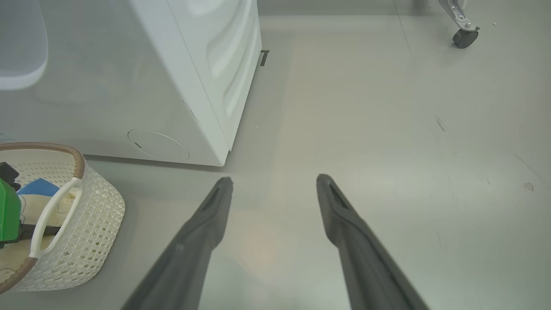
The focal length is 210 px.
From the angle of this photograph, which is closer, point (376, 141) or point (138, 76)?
point (138, 76)

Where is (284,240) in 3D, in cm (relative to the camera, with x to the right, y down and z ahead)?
(1.8, 14.4, 36.3)

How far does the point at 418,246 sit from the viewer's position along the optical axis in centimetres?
34.2

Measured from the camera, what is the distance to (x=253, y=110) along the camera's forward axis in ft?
1.74

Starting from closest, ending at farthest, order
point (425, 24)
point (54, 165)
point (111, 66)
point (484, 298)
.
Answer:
1. point (111, 66)
2. point (484, 298)
3. point (54, 165)
4. point (425, 24)

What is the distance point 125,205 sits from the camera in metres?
0.42

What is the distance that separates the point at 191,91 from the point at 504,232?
540 millimetres

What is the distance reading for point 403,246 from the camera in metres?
0.34

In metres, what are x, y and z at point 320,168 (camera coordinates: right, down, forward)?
(0.093, 0.026, 0.430)

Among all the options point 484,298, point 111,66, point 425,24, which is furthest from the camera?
point 425,24

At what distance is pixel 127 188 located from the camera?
43.8 cm

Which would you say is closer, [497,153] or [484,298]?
[484,298]

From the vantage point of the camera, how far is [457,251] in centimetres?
33.4

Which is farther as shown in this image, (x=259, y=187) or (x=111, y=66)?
(x=259, y=187)

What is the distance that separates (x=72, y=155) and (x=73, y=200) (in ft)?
0.26

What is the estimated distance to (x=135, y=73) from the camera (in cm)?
23.9

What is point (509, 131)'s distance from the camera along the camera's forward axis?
1.455 feet

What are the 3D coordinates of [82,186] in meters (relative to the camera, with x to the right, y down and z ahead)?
(-0.274, 0.044, 0.298)

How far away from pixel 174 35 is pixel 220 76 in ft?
0.42

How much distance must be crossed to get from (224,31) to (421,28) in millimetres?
673

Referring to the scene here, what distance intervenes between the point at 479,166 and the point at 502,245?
0.488 feet

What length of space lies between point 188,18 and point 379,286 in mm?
301

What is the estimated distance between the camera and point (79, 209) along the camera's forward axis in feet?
0.96
